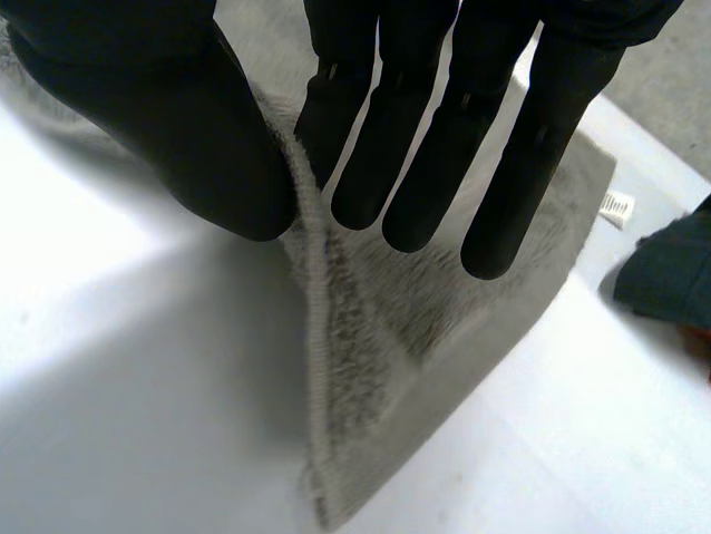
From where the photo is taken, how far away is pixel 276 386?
0.138 meters

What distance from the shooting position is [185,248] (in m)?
0.150

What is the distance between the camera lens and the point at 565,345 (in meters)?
0.211

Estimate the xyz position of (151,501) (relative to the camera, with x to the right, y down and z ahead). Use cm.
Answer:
(-5.1, 5.8, 10.8)

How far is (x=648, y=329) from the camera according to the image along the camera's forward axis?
24.8cm

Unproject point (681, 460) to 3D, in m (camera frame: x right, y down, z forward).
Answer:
(0.146, 0.087, 0.197)

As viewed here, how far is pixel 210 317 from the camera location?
14.1 cm

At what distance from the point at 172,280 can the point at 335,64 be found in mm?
84

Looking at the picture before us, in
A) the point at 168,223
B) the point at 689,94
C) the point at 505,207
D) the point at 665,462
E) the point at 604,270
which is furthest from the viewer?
the point at 689,94

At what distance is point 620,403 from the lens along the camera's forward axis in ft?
0.666

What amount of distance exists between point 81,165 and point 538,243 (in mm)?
228

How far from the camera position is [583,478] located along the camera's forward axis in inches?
6.67

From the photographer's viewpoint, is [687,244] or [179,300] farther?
[687,244]

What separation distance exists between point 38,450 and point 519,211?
13.4cm

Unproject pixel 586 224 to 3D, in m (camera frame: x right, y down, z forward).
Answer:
(0.157, -0.029, 0.298)

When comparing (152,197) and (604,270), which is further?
(604,270)

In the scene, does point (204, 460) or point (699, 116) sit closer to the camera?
point (204, 460)

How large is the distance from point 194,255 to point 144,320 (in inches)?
1.10

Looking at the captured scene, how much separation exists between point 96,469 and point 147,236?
0.072m

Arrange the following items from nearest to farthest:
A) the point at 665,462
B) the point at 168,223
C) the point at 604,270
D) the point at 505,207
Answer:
the point at 505,207 < the point at 168,223 < the point at 665,462 < the point at 604,270

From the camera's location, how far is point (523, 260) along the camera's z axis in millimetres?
238

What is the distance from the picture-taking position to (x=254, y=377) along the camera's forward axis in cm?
13.6

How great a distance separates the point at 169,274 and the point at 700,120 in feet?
2.060
